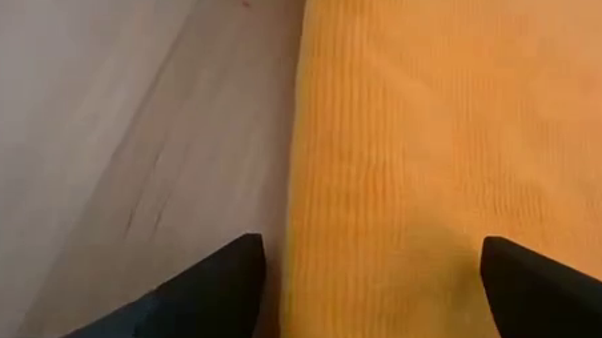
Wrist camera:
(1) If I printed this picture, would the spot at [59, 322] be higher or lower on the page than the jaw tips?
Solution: Lower.
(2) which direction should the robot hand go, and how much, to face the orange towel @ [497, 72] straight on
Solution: 0.044 m right / 0.042 m up.
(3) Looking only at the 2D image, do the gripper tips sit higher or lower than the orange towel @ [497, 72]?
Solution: Lower.
